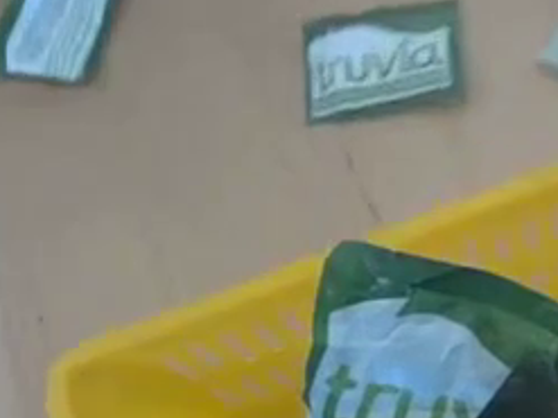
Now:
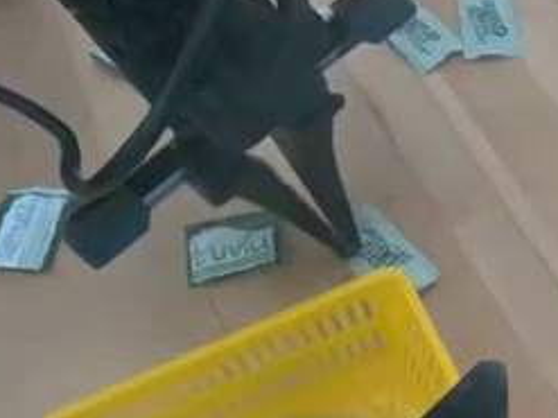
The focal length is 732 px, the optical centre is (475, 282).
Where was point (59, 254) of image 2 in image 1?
[107, 57]
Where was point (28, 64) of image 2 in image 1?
out of view
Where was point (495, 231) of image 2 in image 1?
out of view
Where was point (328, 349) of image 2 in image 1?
out of view
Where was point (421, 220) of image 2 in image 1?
out of view
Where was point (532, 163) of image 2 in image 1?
out of view
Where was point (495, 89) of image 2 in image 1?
out of view
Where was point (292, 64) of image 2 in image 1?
out of view
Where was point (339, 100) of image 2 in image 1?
out of view
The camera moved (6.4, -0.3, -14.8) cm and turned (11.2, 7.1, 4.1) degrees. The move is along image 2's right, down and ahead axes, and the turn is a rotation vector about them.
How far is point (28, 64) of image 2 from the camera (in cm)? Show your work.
Same point in image 1: out of view, so can't triangulate
Depth by eye ≈ 44.3 cm
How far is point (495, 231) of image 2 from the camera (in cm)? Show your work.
Same point in image 1: out of view, so can't triangulate
Depth by eye ≈ 37.9 cm
